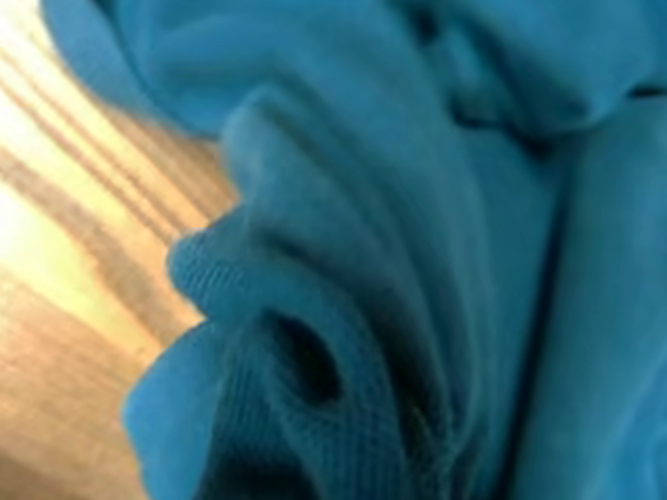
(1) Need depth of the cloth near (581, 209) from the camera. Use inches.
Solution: 9.8 inches
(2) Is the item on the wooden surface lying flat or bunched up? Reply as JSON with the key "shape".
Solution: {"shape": "bunched up"}
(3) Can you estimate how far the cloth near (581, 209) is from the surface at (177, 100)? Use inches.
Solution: 6.5 inches
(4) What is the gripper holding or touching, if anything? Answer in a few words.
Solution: No gripper is visible
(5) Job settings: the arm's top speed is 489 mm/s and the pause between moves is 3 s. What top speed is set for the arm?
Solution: The arm's top speed is set to 489 mm/s.
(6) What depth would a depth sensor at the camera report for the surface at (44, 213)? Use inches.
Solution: 9.2 inches
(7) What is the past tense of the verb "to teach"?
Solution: The past tense of "to teach" is "taught".
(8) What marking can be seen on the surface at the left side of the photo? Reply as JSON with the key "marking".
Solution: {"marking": "wood grain"}
